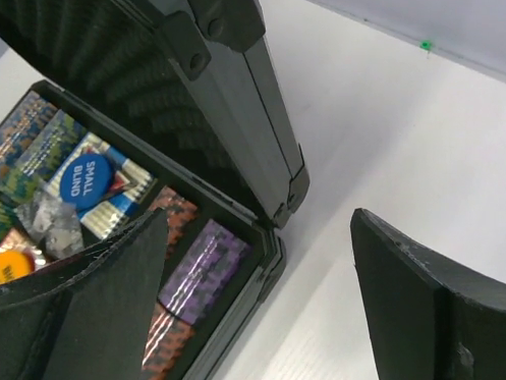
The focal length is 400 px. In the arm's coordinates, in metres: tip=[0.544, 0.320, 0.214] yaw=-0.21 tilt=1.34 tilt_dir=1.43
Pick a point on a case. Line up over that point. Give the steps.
Case: at (132, 11)
Going straight down, the gripper lands at: (325, 294)
Gap right in the image ≈ -0.020 m
Gap up in the image ≈ 0.042 m
Image right, in the arm's axes = (cos(yaw), sin(yaw)) = (cos(-0.21), sin(-0.21)) = (0.978, -0.208)
Image up, in the arm's axes = (-sin(yaw), cos(yaw)) = (0.208, 0.978)
Move = gap right × image right + gap up × image up = -0.020 × (0.978, -0.208) + 0.042 × (0.208, 0.978) = (-0.011, 0.045) m
New position = tip + move = (0.544, 0.320) + (-0.011, 0.045) = (0.533, 0.365) m
Distance to move = √((-0.011)² + 0.045²) = 0.046 m
Lined up to begin with (within 0.02 m)? 0.046 ≥ 0.02, so no
